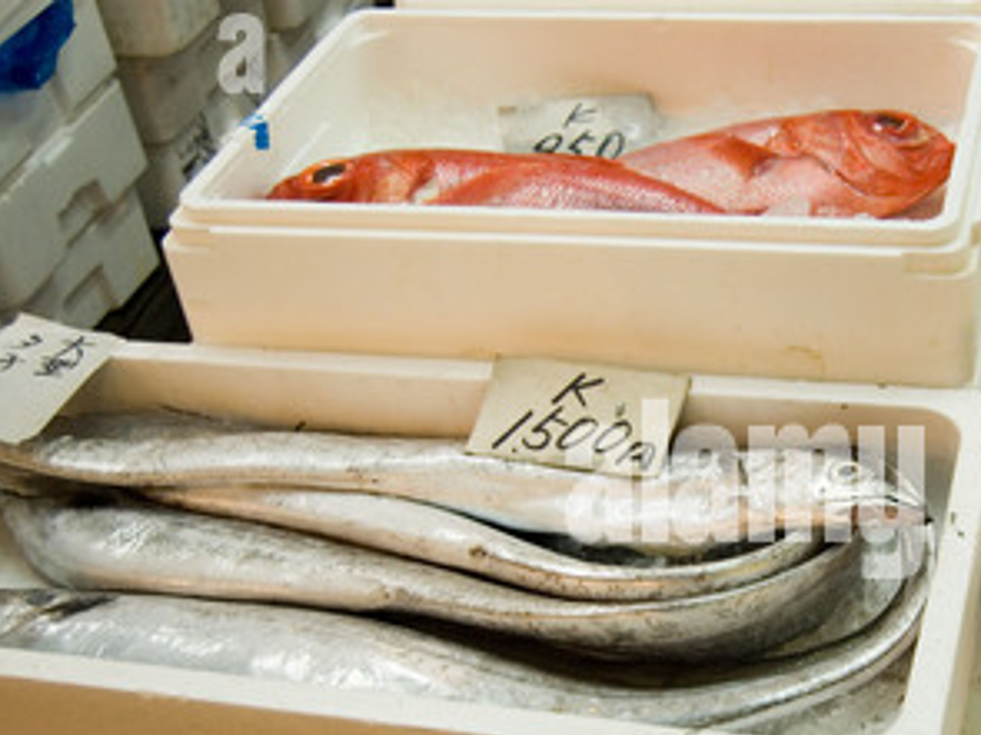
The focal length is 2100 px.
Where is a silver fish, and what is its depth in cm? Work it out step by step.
Location: (483, 547)
Endpoints: (151, 493), (803, 560)
Apparent size = √((803 − 151)² + (560 − 493)²) = 655 px
Actual size ≈ 38.0 cm
Distance from the camera = focal length × actual size ÷ apparent size = 2100 × 38.0 ÷ 655 = 121.8 cm
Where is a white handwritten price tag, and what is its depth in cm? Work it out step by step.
Location: (580, 417)
Endpoints: (480, 410), (676, 420)
Apparent size = √((676 − 480)² + (420 − 410)²) = 196 px
Actual size ≈ 11.8 cm
Distance from the camera = focal length × actual size ÷ apparent size = 2100 × 11.8 ÷ 196 = 126.4 cm
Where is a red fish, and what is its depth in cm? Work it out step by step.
Location: (487, 181)
Endpoints: (277, 184), (719, 211)
Apparent size = √((719 − 277)² + (211 − 184)²) = 443 px
Actual size ≈ 28.4 cm
Distance from the camera = focal length × actual size ÷ apparent size = 2100 × 28.4 ÷ 443 = 134.6 cm
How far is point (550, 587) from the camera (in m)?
1.20
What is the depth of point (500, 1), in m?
1.54
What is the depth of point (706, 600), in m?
1.16
